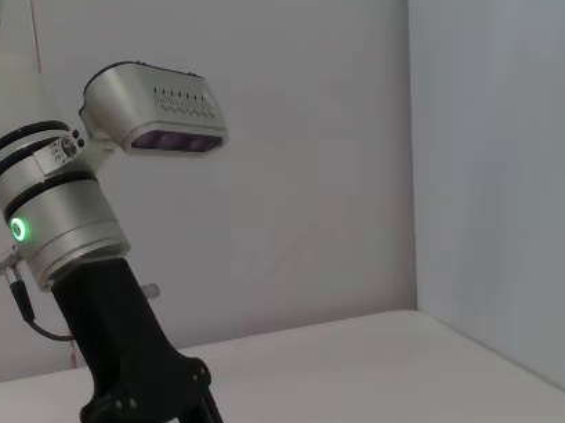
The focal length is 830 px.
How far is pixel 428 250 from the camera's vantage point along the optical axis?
35.25 inches

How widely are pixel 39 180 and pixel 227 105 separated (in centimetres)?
42.3

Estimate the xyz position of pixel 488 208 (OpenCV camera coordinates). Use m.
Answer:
(0.188, -0.003, 0.778)

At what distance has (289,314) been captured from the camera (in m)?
0.922

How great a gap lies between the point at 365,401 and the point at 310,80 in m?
0.330

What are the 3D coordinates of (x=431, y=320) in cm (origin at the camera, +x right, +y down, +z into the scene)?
(16.2, 11.8, 92.5)

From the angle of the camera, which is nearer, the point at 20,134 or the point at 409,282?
the point at 20,134

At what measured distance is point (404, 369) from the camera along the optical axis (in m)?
0.794

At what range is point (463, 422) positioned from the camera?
68.6 centimetres

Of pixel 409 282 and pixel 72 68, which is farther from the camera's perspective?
pixel 409 282

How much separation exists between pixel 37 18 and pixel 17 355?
1.084ft

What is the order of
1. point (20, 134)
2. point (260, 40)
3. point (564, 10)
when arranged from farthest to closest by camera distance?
point (260, 40) → point (564, 10) → point (20, 134)

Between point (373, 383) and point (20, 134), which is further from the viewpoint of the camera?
point (373, 383)

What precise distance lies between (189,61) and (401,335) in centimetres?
35.7

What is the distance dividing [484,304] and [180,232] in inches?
12.08

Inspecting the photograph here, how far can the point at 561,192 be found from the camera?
679 mm

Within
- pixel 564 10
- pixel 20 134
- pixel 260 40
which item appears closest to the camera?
pixel 20 134

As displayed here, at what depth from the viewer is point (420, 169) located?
2.902 feet

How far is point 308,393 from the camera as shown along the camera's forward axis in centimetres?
75.4

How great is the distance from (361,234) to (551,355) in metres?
0.262

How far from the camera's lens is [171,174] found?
83.5 cm

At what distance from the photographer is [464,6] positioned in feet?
2.506

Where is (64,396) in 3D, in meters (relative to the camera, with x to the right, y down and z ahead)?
(-0.207, 0.175, 0.788)
